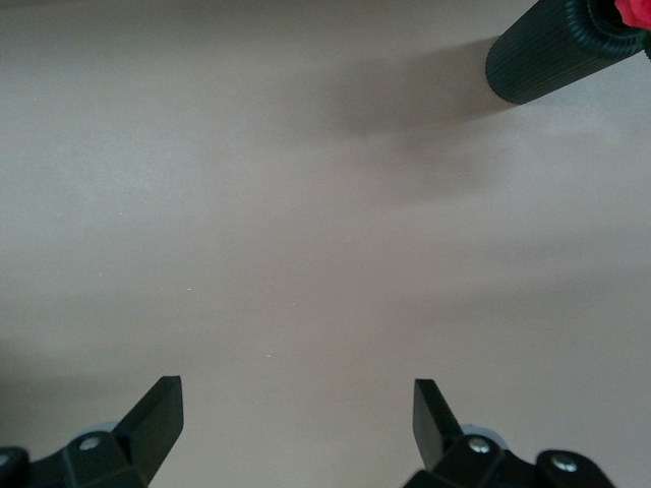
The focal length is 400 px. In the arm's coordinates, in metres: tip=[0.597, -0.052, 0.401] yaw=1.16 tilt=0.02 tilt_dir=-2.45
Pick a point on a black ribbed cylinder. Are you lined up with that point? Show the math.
Black ribbed cylinder: pixel (566, 40)
Where the gripper would land: (322, 257)
Gap right in the image ≈ 0.235 m
Gap up in the image ≈ 0.226 m
Image right, in the arm's axes = (cos(yaw), sin(yaw)) = (cos(1.16), sin(1.16)) = (0.399, 0.917)
Image up, in the arm's axes = (-sin(yaw), cos(yaw)) = (-0.917, 0.399)
Move = gap right × image right + gap up × image up = 0.235 × (0.399, 0.917) + 0.226 × (-0.917, 0.399) = (-0.113, 0.306) m
New position = tip + move = (0.597, -0.052) + (-0.113, 0.306) = (0.484, 0.254) m
Length of the move = √((-0.113)² + 0.306²) = 0.326 m
Lined up (within 0.02 m)? 0.326 ≥ 0.02, so no
